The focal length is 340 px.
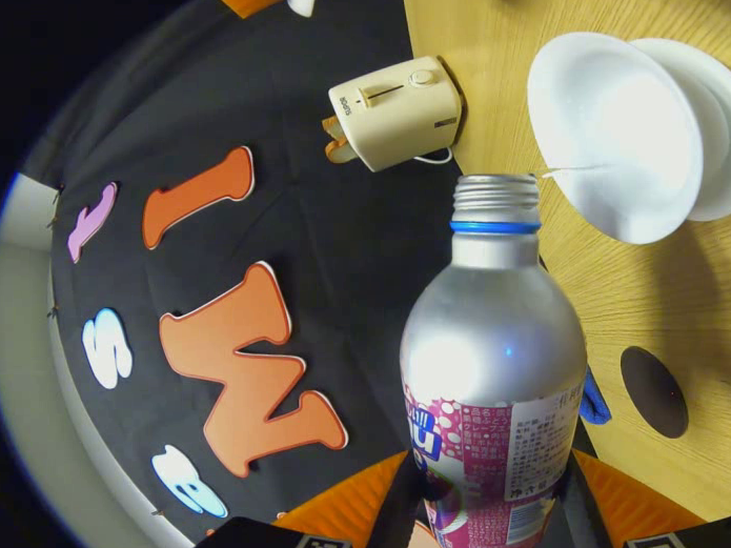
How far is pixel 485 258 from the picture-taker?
9.3 centimetres

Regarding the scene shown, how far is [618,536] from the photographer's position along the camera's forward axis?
0.143ft

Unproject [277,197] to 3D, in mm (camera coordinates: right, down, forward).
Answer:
(-189, -177, 663)

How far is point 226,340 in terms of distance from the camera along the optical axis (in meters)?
0.623

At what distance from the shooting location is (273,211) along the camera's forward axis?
65.5 cm

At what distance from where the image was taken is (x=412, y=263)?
1.968 ft

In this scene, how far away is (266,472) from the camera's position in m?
0.566

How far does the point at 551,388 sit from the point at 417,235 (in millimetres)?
540

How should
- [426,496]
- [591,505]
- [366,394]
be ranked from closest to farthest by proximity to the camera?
1. [591,505]
2. [426,496]
3. [366,394]

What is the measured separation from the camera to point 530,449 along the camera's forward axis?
7.9 cm

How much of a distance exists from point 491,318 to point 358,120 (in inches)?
17.15

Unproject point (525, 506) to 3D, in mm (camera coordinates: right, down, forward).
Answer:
(50, 94, 82)

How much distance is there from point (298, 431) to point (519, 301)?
23.37 inches

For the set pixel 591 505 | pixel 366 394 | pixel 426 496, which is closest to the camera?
pixel 591 505

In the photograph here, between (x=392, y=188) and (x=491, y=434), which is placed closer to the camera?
(x=491, y=434)

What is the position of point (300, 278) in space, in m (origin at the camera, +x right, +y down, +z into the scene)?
(-0.124, 0.006, 0.628)

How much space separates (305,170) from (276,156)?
0.097 meters

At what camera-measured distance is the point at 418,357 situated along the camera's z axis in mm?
96

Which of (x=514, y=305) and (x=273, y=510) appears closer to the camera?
(x=514, y=305)

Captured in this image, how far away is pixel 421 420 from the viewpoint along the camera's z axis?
96 millimetres

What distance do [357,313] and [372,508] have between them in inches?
19.97

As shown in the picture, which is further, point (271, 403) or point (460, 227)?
point (271, 403)

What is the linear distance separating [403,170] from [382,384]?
1.493ft
